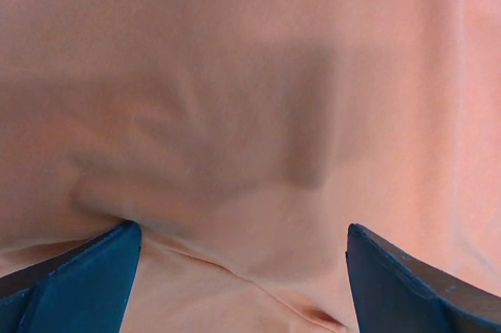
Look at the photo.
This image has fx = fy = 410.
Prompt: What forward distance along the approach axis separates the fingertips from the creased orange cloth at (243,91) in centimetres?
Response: 3.4

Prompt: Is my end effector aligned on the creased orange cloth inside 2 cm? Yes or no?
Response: No

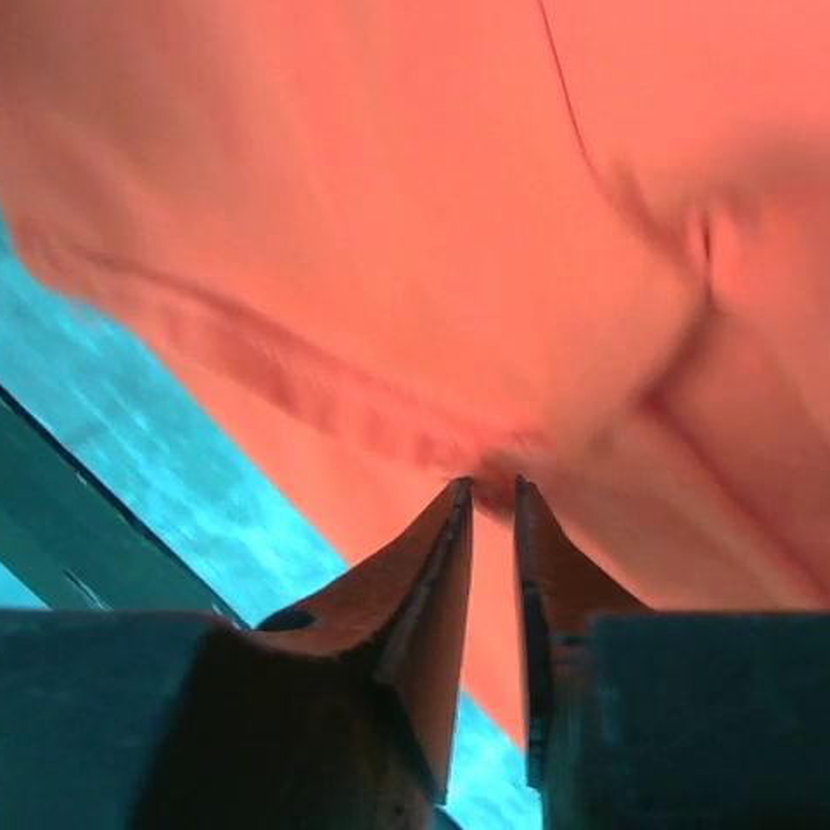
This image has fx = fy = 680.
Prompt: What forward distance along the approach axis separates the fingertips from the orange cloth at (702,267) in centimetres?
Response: 1.0

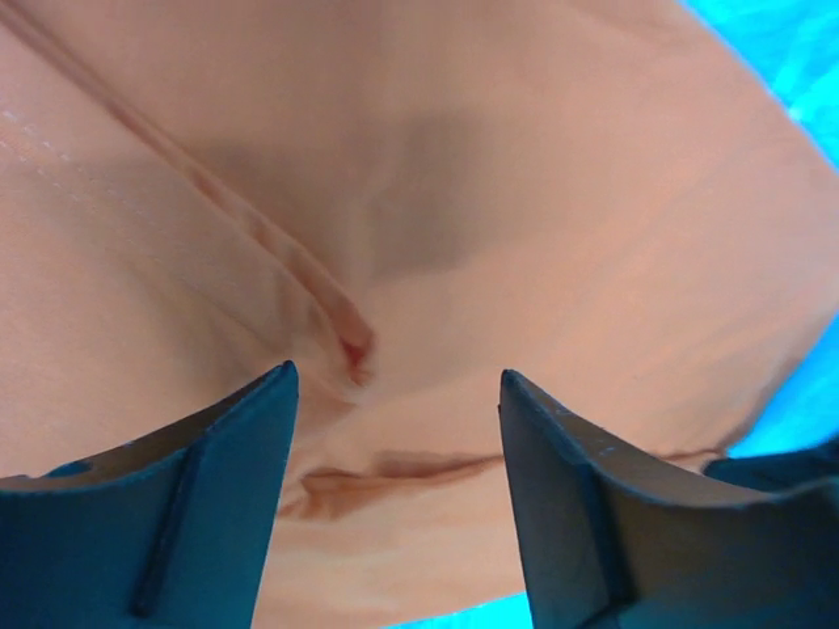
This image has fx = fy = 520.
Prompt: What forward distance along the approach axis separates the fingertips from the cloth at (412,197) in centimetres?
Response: 5.0

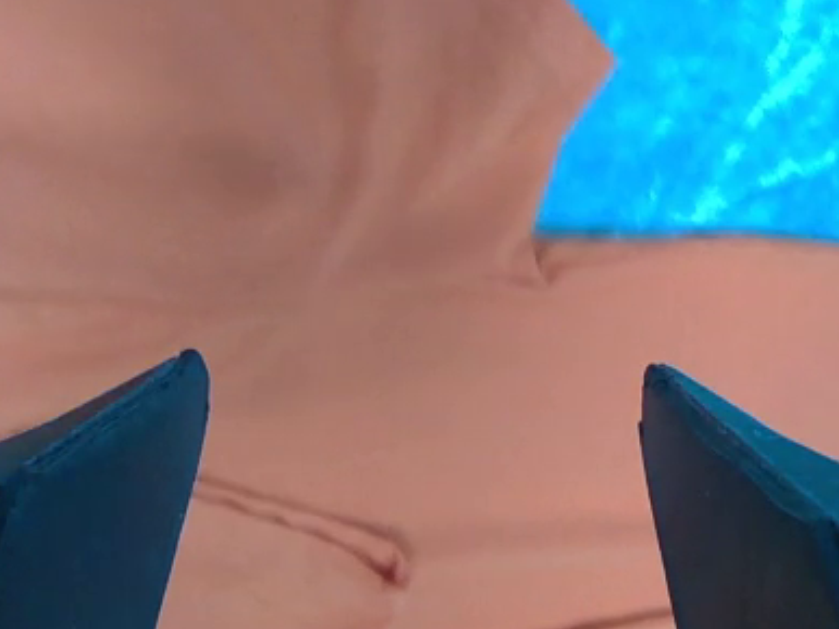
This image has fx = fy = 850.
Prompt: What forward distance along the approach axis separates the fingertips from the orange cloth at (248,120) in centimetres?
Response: 10.9

